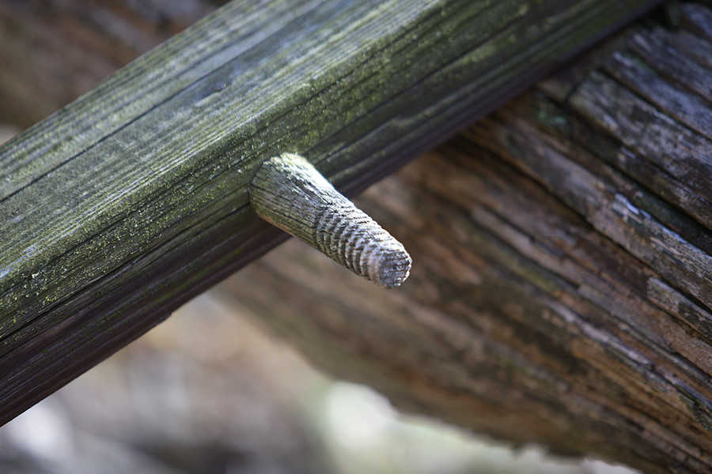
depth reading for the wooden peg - 14.2 inches.
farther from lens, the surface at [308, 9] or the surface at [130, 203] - The surface at [308, 9].
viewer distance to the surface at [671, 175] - 17.1 inches.
